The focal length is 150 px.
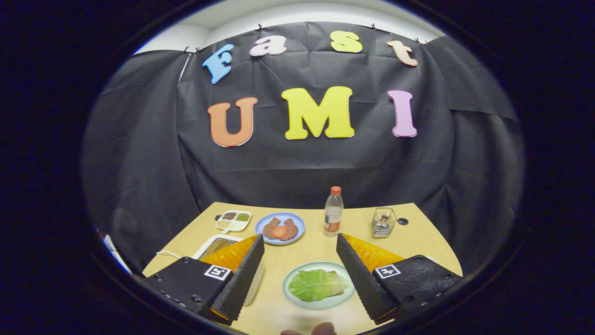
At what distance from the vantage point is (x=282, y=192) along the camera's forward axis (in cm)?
85.7

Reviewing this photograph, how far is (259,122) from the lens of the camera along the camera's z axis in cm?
75.8

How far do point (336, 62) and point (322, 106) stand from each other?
33.6cm

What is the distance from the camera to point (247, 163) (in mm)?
819

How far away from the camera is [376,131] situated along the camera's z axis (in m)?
0.702

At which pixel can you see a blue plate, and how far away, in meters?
[280,217], 0.650 meters

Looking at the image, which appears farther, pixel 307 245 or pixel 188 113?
pixel 188 113

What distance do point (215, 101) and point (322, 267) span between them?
3.539ft

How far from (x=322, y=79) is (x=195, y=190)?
1.136 m

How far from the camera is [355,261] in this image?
86 mm

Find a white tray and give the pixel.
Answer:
[218,246]

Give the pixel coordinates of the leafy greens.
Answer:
(316, 284)

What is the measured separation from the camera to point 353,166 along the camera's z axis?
2.556ft

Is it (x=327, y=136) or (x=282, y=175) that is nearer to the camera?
(x=327, y=136)

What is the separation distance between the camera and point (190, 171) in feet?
2.668

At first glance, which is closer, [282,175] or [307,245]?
[307,245]

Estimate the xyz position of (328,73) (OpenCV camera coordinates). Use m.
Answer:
(0.140, -0.591, 0.625)

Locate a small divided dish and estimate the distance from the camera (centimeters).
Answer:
[234,220], 61.6 centimeters

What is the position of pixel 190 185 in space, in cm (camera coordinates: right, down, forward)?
(-78.1, 12.3, 83.3)

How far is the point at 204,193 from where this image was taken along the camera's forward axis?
0.873 meters

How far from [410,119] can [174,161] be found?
1.472m

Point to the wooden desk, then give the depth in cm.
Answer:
(307, 254), 44.1 cm

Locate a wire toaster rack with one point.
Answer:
(383, 222)
